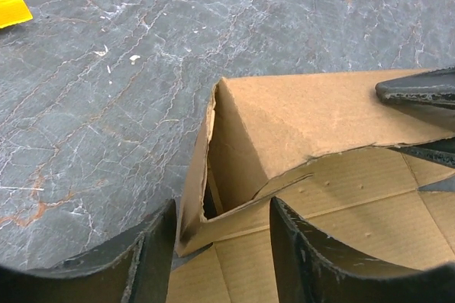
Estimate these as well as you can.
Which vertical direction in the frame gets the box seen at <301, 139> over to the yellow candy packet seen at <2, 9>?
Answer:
up
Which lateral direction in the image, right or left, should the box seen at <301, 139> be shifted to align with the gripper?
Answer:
left
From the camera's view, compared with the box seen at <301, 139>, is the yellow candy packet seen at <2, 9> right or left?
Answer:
left
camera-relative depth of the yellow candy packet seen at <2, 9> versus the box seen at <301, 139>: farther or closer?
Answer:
farther
